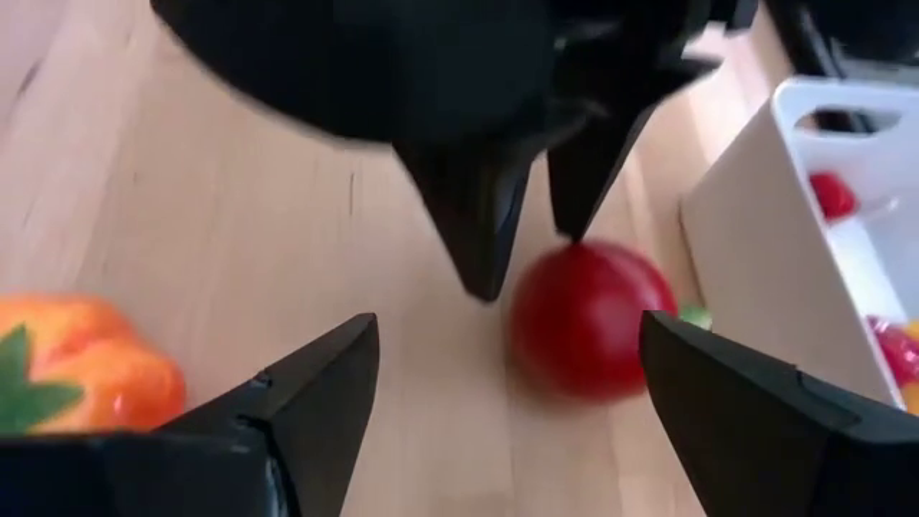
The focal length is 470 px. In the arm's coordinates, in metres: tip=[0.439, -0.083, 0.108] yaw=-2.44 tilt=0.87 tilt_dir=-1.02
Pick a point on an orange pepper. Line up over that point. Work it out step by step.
Orange pepper: at (91, 354)
Where the gripper would land: (440, 421)
Error right in the image ≈ -0.113 m
Error up in the image ≈ 0.006 m
Image right, in the arm's axes = (cos(yaw), sin(yaw)) = (cos(-2.44), sin(-2.44)) = (-0.764, -0.645)
Image up, in the arm's axes = (-sin(yaw), cos(yaw)) = (0.645, -0.764)
Move = error right × image right + error up × image up = -0.113 × (-0.764, -0.645) + 0.006 × (0.645, -0.764) = (0.090, 0.068) m
Target = tip + move = (0.439, -0.083) + (0.090, 0.068) = (0.529, -0.015) m
Length of the move = √(0.090² + 0.068²) = 0.113 m
Lined up to begin with (within 0.02 m)? 0.113 ≥ 0.02, so no
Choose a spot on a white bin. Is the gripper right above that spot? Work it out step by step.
White bin: at (799, 273)
Where the gripper would land: (440, 421)
Error right in the image ≈ 0.136 m
Error up in the image ≈ 0.050 m
Image right, in the arm's axes = (cos(yaw), sin(yaw)) = (cos(-2.44), sin(-2.44)) = (-0.764, -0.645)
Image up, in the arm's axes = (-sin(yaw), cos(yaw)) = (0.645, -0.764)
Move = error right × image right + error up × image up = 0.136 × (-0.764, -0.645) + 0.050 × (0.645, -0.764) = (-0.072, -0.126) m
Target = tip + move = (0.439, -0.083) + (-0.072, -0.126) = (0.367, -0.209) m
Length of the move = √((-0.072)² + (-0.126)²) = 0.145 m
Lined up (within 0.02 m)? 0.145 ≥ 0.02, so no
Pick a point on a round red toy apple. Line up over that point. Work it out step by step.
Round red toy apple: at (589, 287)
Where the gripper would land: (440, 421)
Error right in the image ≈ 0.050 m
Error up in the image ≈ 0.042 m
Image right, in the arm's axes = (cos(yaw), sin(yaw)) = (cos(-2.44), sin(-2.44)) = (-0.764, -0.645)
Image up, in the arm's axes = (-sin(yaw), cos(yaw)) = (0.645, -0.764)
Move = error right × image right + error up × image up = 0.050 × (-0.764, -0.645) + 0.042 × (0.645, -0.764) = (-0.011, -0.064) m
Target = tip + move = (0.439, -0.083) + (-0.011, -0.064) = (0.428, -0.147) m
Length of the move = √((-0.011)² + (-0.064)²) = 0.065 m
Lined up to begin with (within 0.02 m)? 0.065 ≥ 0.02, so no
